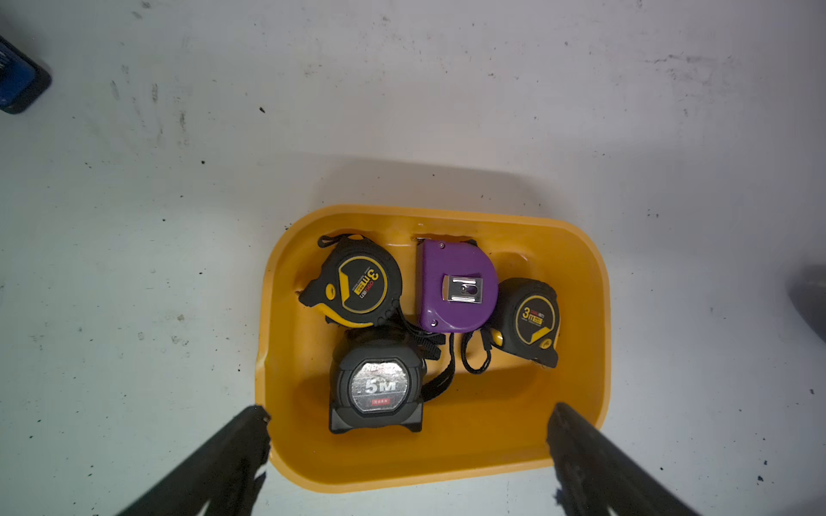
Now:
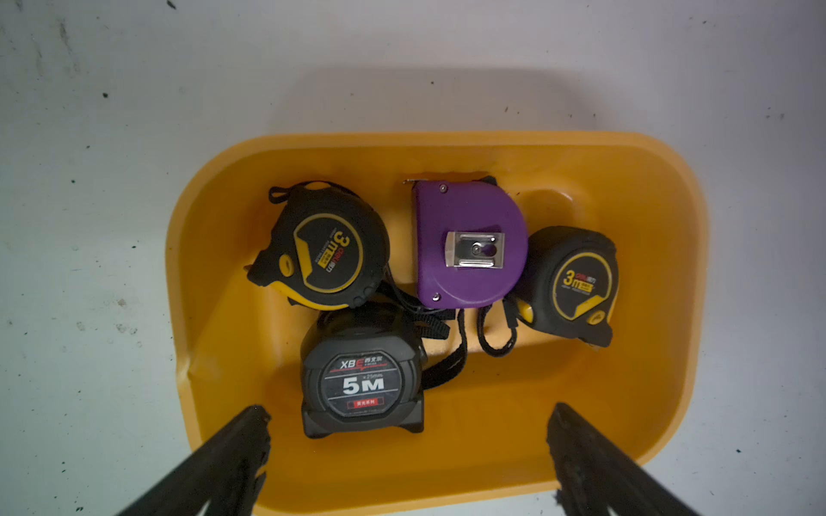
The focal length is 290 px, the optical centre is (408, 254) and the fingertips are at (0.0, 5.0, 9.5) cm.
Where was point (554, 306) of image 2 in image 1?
[517, 333]
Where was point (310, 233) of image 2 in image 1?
[350, 269]
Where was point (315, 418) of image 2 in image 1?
[341, 413]
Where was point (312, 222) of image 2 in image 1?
[353, 261]
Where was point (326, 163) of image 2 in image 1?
[365, 222]
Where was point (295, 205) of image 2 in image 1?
[341, 249]
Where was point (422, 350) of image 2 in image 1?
[424, 362]
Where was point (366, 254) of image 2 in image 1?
[389, 286]
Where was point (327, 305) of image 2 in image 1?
[357, 322]
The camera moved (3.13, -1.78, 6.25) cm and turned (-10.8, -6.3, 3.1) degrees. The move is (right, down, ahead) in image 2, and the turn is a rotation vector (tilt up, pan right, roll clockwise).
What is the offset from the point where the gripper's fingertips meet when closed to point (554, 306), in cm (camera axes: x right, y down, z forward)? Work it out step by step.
Same point in image 1: (517, 333)
Lens distortion: small, but non-square pixels can throw off triangulation
Estimated depth: about 16.6 cm
Right of the camera: about 8.4 cm
Down from the camera: about 2.8 cm
Offset = (right, down, depth) - fingertips = (8.4, 2.8, 16.6) - (0.0, 5.0, 9.5) = (8.4, -2.2, 7.1) cm
Between the fingers? no
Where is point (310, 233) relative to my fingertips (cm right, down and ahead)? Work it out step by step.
Same point in image 1: (350, 269)
Lens distortion: small
With the camera's turn undone = (350, 269) rotated by (10.8, 6.3, -3.1) degrees = (382, 216)
Shift in x = 382 - 310 = 72 px
Pixels from centre = 382 - 408 = -26 px
Depth = (focal length * move right - pixels from centre * move ahead) / shift = (290 * 3.13 - (-26) * 6.25) / 72 = (907.7 - (-162.5)) / 72 = 1070.2 / 72 = 14.9 cm
Right of the camera = (x - centre x) * depth / focal length = (310 - 408) * 14.9 / 290 = -5.0 cm
Down from the camera = (y - centre y) * depth / focal length = (233 - 254) * 14.9 / 290 = -1.1 cm
Offset = (right, down, depth) - fingertips = (-5.0, -1.1, 14.9) - (0.0, 5.0, 9.5) = (-5.0, -6.1, 5.4) cm
Between the fingers? no
